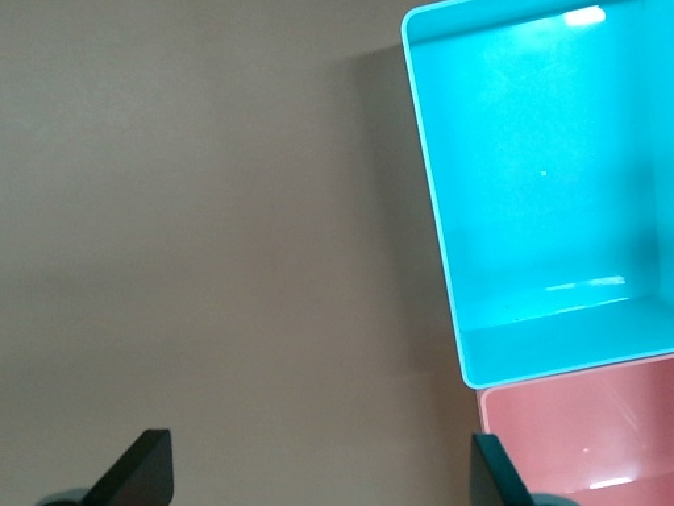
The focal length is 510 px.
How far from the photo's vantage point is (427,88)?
1.596 ft

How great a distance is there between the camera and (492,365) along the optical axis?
0.479 meters

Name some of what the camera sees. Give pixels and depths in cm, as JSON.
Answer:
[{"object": "blue bin", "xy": [573, 158], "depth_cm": 49.6}]

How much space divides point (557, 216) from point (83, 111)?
19.09 inches

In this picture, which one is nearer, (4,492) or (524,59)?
(524,59)

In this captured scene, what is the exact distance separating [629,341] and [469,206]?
0.197 meters

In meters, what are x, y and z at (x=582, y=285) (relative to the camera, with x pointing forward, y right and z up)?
(0.528, 0.261, -0.034)

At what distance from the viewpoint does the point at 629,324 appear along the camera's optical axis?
19.06 inches

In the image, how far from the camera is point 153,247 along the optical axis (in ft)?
1.777

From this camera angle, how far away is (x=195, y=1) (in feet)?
1.568

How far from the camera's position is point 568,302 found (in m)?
0.534

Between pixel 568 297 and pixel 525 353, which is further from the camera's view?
pixel 568 297

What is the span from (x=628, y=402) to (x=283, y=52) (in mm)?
528

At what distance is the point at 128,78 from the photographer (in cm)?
49.9

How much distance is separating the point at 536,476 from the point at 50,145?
25.38 inches

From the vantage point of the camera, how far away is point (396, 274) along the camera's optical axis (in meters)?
0.536

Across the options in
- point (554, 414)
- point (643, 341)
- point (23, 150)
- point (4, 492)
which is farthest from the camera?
point (4, 492)

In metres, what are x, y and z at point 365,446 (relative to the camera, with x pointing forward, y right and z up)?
(0.591, 0.033, -0.226)
